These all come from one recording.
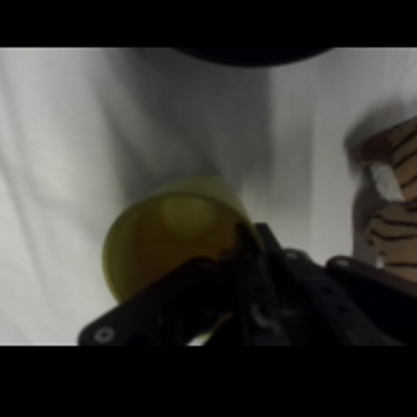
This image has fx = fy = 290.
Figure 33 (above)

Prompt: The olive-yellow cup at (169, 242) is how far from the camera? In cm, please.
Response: 19.8cm

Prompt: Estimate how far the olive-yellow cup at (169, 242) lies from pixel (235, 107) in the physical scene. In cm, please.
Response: 10.4cm

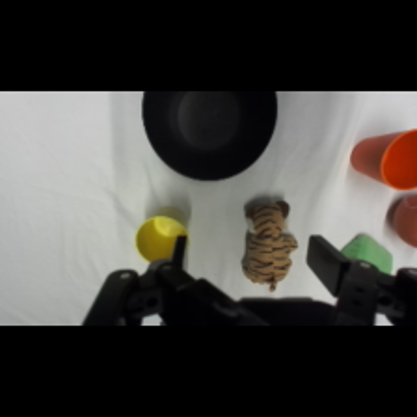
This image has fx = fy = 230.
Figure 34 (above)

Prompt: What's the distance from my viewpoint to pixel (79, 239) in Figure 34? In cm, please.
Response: 41.6cm

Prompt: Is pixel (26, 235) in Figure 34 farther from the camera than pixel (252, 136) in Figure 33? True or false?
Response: true

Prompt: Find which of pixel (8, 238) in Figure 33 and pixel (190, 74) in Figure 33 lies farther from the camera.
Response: pixel (8, 238) in Figure 33

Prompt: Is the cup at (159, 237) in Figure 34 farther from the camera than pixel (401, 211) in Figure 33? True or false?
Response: true

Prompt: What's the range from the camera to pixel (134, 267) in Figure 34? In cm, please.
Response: 43.4cm

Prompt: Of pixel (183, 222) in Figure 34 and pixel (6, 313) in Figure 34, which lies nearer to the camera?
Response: pixel (183, 222) in Figure 34

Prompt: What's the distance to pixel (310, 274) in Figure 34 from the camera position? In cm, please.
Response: 44.2cm

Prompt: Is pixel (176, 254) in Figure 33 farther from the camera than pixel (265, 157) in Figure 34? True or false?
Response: false

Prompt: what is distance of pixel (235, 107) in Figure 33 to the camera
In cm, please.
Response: 19.5cm

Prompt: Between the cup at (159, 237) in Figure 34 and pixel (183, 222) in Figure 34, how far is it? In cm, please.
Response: 6.5cm

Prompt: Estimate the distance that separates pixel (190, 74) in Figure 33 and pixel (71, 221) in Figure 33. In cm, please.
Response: 13.7cm

